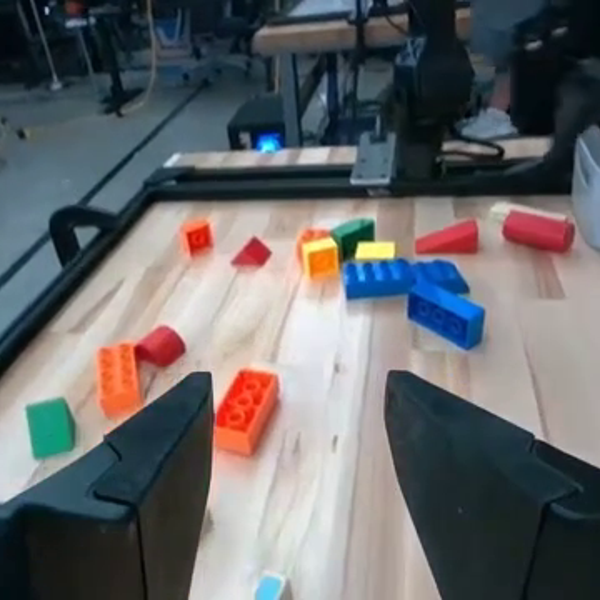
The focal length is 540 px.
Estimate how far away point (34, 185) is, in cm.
361.3
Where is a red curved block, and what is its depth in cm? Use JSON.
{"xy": [160, 349], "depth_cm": 47.1}
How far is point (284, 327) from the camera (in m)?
0.498
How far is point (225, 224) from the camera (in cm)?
69.1
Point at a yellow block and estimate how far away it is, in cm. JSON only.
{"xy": [374, 250], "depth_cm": 54.8}
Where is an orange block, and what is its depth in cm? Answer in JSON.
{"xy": [245, 410], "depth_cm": 39.0}
